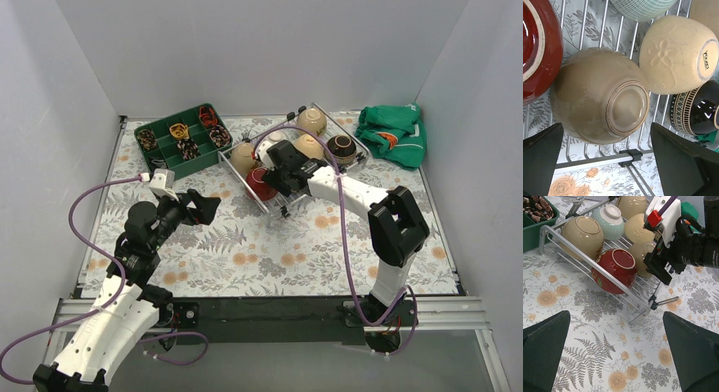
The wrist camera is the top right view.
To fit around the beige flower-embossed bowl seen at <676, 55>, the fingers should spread 9.8 cm.
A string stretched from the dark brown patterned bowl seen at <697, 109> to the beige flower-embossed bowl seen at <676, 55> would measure 10.6 cm.
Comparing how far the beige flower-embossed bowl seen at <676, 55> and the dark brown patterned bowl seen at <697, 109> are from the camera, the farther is the dark brown patterned bowl.
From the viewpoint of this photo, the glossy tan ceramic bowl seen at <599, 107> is 13.8 cm away.
